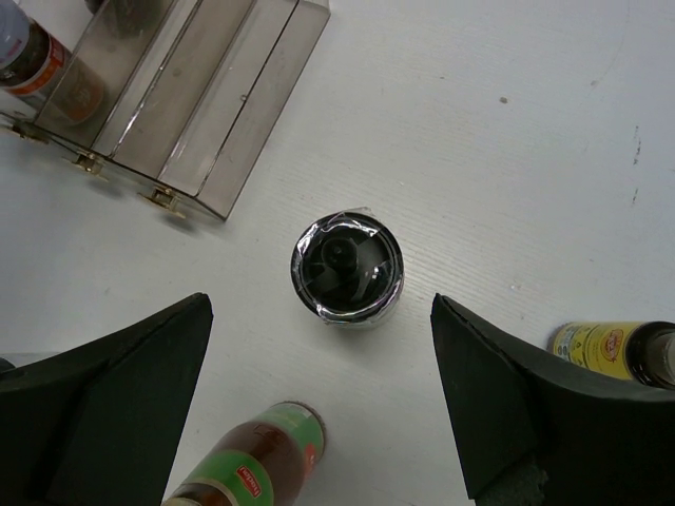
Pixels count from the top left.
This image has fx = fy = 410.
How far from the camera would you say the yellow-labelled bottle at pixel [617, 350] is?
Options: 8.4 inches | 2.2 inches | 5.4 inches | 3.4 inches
8.4 inches
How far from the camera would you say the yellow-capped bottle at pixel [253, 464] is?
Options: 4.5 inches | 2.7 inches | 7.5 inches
7.5 inches
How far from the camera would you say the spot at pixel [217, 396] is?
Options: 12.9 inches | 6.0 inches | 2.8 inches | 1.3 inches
12.9 inches
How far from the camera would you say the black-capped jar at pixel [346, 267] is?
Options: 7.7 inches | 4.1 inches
7.7 inches
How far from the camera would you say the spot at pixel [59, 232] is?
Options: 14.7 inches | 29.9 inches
14.7 inches
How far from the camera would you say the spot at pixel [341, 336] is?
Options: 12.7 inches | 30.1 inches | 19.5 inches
12.7 inches
